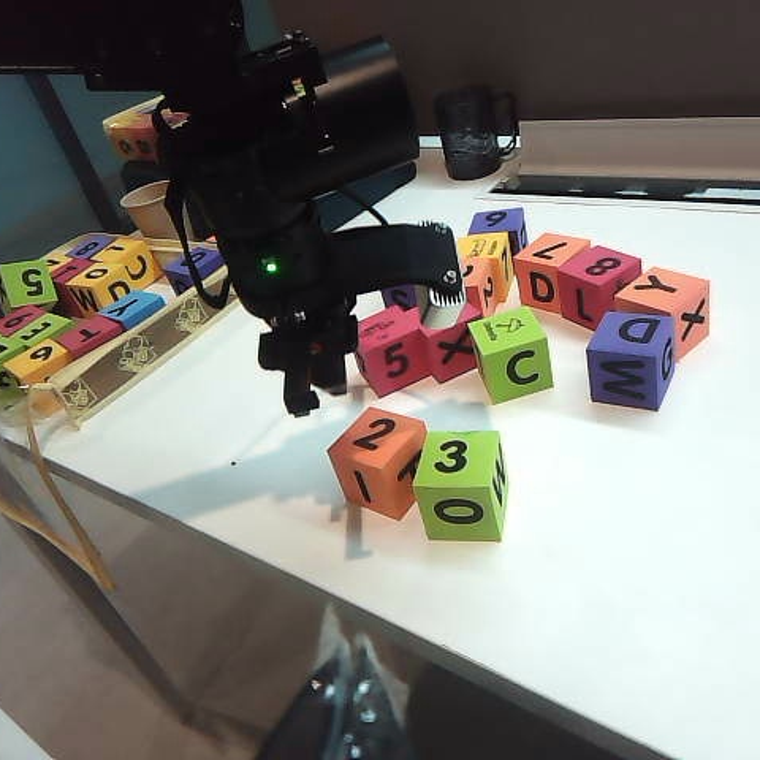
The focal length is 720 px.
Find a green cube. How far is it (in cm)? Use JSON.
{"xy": [461, 486], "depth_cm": 44.0}
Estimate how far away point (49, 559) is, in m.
0.973
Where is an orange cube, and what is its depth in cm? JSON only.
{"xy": [376, 459], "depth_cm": 47.6}
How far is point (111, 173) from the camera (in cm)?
314.1
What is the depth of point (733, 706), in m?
0.349
